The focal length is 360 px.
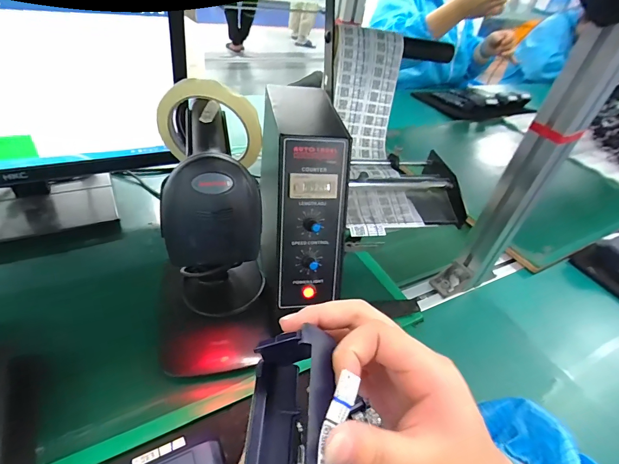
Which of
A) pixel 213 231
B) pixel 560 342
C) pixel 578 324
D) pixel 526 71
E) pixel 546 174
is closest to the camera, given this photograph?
pixel 213 231

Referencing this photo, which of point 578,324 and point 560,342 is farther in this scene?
point 560,342

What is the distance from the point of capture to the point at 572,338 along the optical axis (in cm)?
75.3

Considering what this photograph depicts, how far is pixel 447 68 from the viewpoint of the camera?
1319mm

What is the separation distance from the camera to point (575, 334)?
2.403 feet

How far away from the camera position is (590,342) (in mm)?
726

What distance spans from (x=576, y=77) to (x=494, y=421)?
0.33 meters

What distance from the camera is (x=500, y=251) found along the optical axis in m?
0.49

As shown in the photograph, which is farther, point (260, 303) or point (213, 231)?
point (260, 303)

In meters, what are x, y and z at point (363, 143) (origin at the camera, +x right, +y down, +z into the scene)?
(0.068, -0.112, 0.453)

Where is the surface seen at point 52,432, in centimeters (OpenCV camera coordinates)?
(-22.9, 17.9, 32.0)

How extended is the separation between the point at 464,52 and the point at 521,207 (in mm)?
1137

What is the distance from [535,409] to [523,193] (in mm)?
267

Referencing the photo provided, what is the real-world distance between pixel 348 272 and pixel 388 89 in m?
0.28

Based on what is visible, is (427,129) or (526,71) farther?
(526,71)

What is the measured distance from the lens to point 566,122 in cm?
36.5

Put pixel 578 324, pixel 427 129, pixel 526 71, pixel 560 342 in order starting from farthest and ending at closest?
pixel 526 71 → pixel 427 129 → pixel 560 342 → pixel 578 324

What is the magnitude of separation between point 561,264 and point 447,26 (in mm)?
685

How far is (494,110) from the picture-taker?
109.9cm

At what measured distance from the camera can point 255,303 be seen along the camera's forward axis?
1.413 feet

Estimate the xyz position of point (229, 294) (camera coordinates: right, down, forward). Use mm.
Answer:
(-97, 75, 435)

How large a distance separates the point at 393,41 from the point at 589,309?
603 millimetres

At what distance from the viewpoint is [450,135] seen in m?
1.24
